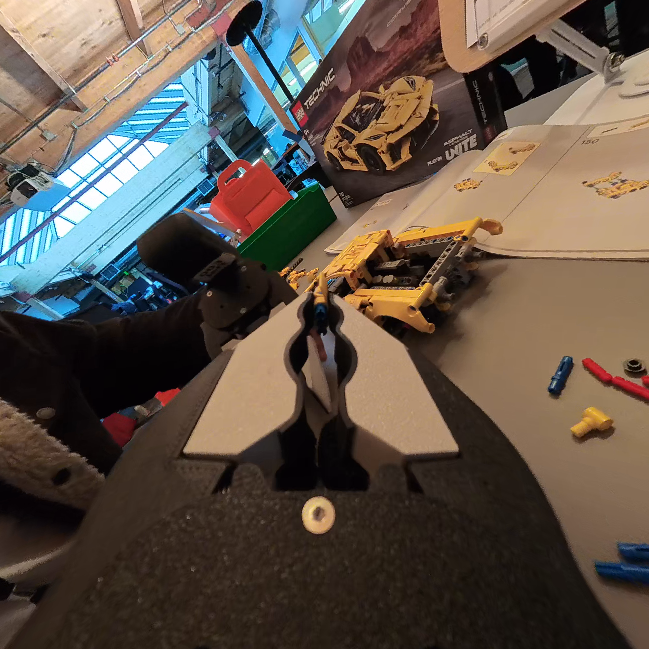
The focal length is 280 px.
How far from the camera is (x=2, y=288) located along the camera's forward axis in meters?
4.909

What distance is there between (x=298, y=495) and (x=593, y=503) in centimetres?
14.0

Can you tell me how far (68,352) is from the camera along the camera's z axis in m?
0.341

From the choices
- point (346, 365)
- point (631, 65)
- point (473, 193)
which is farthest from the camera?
point (631, 65)

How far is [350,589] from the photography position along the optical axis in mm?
41

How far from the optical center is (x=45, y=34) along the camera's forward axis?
2966 mm

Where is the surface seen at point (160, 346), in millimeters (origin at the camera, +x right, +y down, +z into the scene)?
(-228, 31, 381)

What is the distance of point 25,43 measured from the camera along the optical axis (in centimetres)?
262.2

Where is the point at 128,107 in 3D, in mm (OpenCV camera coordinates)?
(-2915, -3241, 4103)

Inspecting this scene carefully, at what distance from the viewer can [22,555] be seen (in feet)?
0.625

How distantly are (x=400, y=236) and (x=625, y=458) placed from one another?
24.4 centimetres

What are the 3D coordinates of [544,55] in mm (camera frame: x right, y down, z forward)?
(1240, -1518, 1558)

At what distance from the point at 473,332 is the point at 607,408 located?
0.090 metres

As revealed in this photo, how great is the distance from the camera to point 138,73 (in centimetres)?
396.7

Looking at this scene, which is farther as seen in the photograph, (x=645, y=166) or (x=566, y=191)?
(x=566, y=191)

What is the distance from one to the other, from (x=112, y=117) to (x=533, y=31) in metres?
5.762

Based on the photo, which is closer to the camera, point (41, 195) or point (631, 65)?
point (631, 65)

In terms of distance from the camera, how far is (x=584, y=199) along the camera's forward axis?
0.772 feet

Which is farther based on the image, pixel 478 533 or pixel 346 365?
pixel 346 365

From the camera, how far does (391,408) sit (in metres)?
0.074

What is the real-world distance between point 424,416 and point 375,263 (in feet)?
0.791

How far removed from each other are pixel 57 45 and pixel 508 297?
538.3cm

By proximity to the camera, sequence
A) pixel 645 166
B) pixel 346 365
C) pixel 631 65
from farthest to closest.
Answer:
pixel 631 65
pixel 645 166
pixel 346 365
